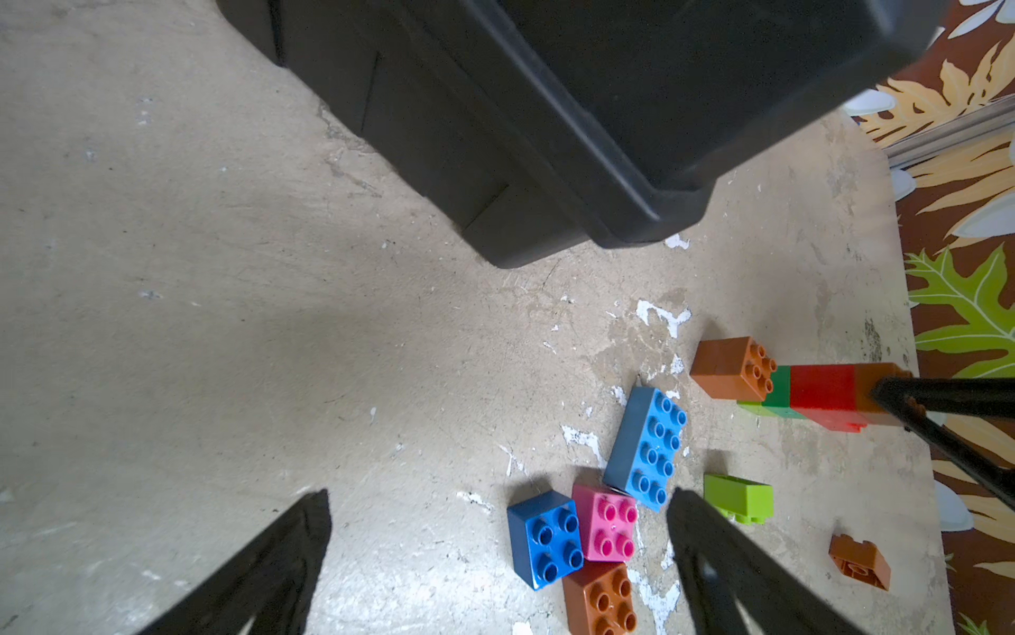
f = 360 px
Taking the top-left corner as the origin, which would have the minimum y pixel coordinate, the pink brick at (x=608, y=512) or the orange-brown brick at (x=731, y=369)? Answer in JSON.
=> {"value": "the orange-brown brick"}
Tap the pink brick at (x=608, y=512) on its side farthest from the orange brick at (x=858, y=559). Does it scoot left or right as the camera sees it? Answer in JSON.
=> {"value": "right"}
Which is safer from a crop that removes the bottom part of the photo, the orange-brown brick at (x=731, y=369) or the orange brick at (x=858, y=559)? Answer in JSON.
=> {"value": "the orange-brown brick"}
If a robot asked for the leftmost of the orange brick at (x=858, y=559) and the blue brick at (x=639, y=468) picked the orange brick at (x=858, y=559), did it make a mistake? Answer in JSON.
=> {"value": "yes"}
